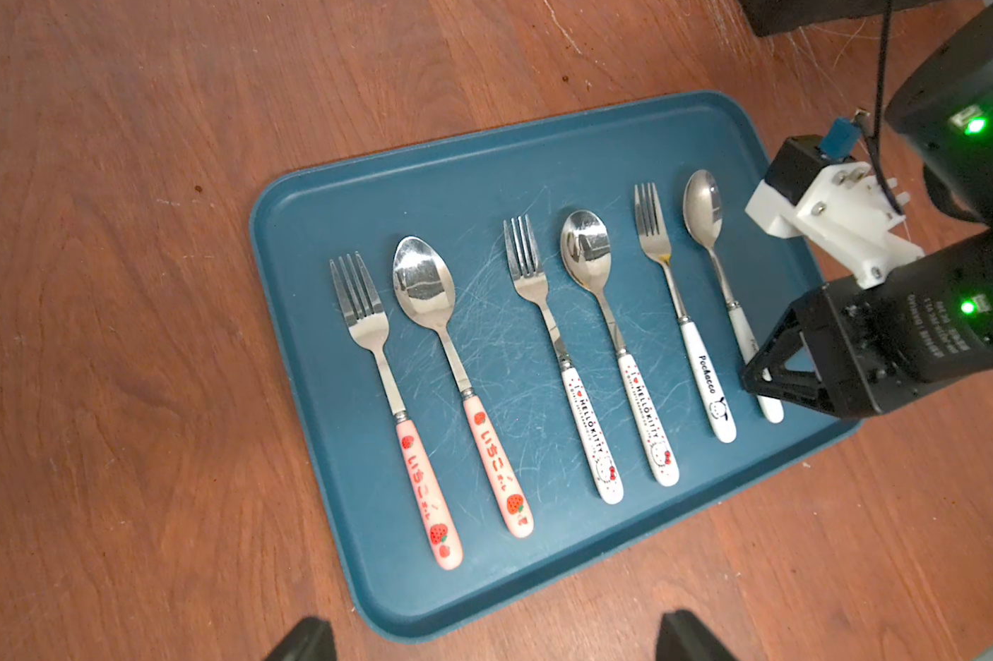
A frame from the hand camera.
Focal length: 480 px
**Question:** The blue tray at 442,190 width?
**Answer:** about 27.4 centimetres

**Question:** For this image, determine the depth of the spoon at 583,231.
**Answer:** about 32.1 centimetres

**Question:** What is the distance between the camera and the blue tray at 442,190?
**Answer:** about 32.2 centimetres

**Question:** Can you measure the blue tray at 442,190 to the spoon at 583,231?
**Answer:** about 9.9 centimetres

